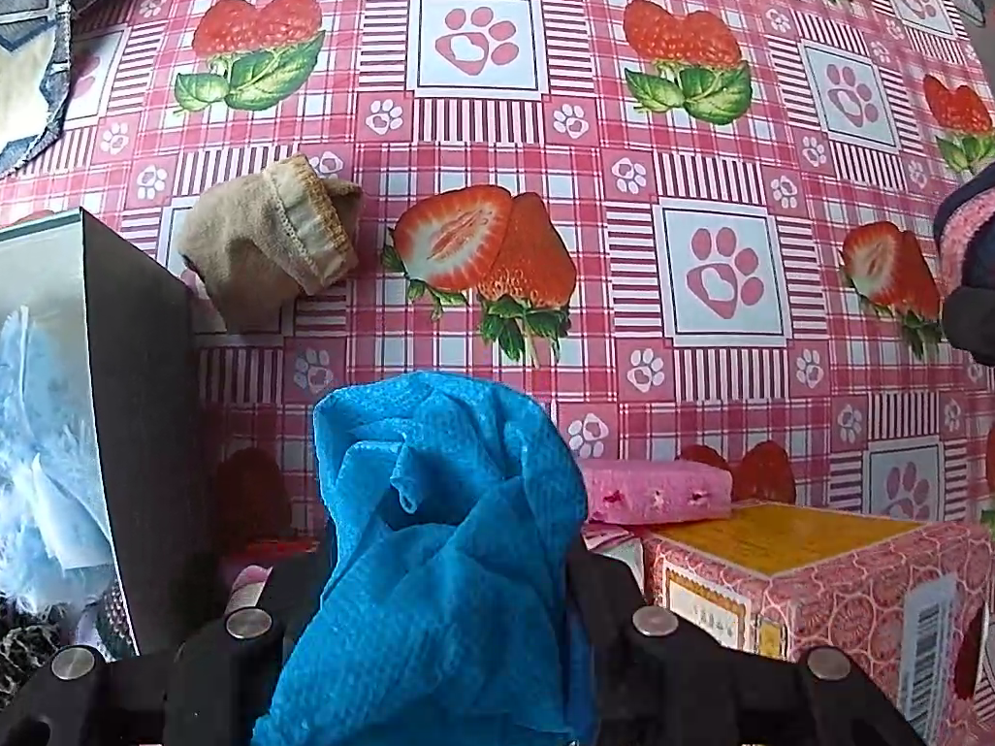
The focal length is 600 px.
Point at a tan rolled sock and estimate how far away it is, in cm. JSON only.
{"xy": [270, 241], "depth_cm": 21.7}
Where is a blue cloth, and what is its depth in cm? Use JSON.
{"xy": [434, 592], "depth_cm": 6.7}
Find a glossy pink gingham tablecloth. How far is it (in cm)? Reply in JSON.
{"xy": [657, 105], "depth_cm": 28.1}
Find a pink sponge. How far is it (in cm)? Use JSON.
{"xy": [657, 488], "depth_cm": 21.1}
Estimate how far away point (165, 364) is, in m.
0.218
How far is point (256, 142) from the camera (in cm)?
27.4
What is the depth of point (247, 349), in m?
0.260
